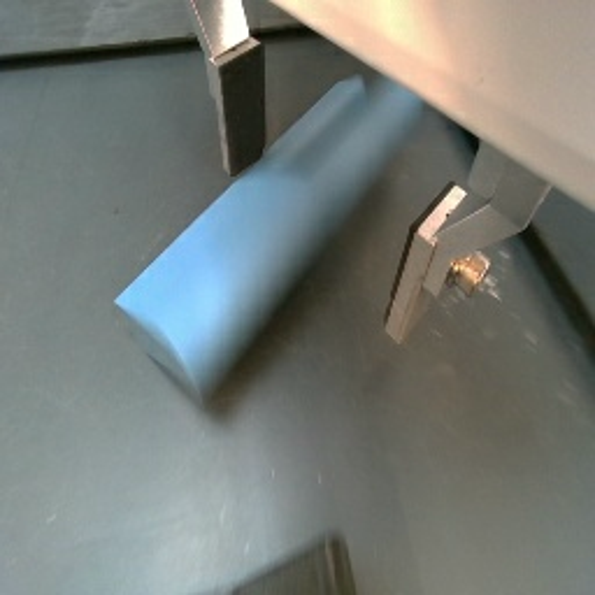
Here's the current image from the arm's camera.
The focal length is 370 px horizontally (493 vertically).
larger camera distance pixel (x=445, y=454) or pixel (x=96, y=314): pixel (x=96, y=314)
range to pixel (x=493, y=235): 9 centimeters
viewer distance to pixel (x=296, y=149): 15 centimeters
